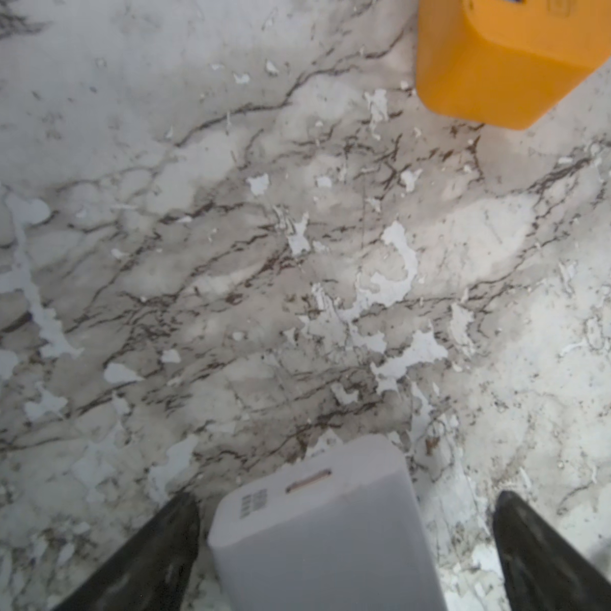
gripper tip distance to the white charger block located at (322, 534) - 2 centimetres
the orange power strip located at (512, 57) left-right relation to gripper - right
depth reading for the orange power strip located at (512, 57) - 9 centimetres
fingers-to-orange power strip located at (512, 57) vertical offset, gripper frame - up 10 centimetres
